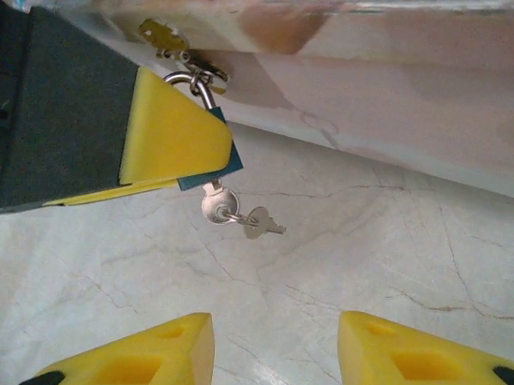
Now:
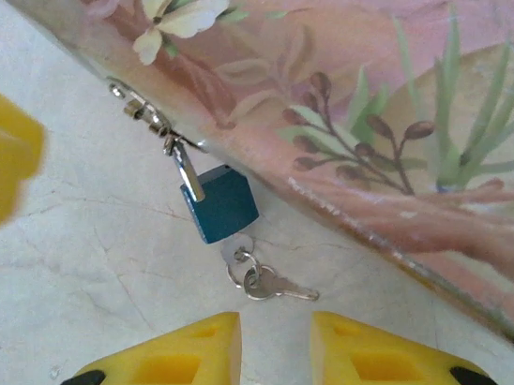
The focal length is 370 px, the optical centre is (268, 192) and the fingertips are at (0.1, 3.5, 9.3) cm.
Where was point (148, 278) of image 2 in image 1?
[227, 242]
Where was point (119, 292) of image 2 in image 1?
[208, 257]
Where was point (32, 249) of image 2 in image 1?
[149, 240]
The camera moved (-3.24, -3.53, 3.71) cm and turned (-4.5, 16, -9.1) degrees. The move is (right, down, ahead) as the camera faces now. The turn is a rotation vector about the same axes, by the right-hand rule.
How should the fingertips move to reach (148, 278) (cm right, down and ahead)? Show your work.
In image 1: (227, 242)
Lens distortion: small
With the camera's turn undone = (227, 242) rotated by (4.5, -16, 9.1) degrees = (111, 199)
Disparity in y = 199 - 278 = -79 px
Pixels from centre = 199 - 192 = 7 px
Depth = (focal length * move down - pixels from centre * move ahead) / disparity = (370 * (-3.53) - 7 * 3.71) / (-79) = (-1306.1 - 25.97) / (-79) = -1332.07 / (-79) = 16.9 cm
Right of the camera = (x - centre x) * depth / focal length = (148 - 268) * 16.9 / 370 = -5.5 cm
Down from the camera = (y - centre y) * depth / focal length = (278 - 192) * 16.9 / 370 = 3.9 cm
Offset = (right, down, depth) - fingertips = (-5.5, 3.9, 16.9) - (0.1, 3.5, 9.3) = (-5.6, 0.4, 7.6) cm
Would closing now pinch that exact spot? no
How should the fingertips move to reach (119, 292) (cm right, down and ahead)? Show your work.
In image 1: (208, 257)
Lens distortion: small
With the camera's turn undone = (208, 257) rotated by (4.5, -16, 9.1) degrees = (87, 212)
Disparity in y = 212 - 292 = -80 px
Pixels from centre = 212 - 192 = 20 px
Depth = (focal length * move down - pixels from centre * move ahead) / disparity = (370 * (-3.53) - 20 * 3.71) / (-80) = (-1306.1 - 74.2) / (-80) = -1380.3 / (-80) = 17.3 cm
Right of the camera = (x - centre x) * depth / focal length = (119 - 268) * 17.3 / 370 = -7.0 cm
Down from the camera = (y - centre y) * depth / focal length = (292 - 192) * 17.3 / 370 = 4.7 cm
Offset = (right, down, depth) - fingertips = (-7.0, 4.7, 17.3) - (0.1, 3.5, 9.3) = (-7.1, 1.2, 8.0) cm
Would closing now pinch that exact spot? no
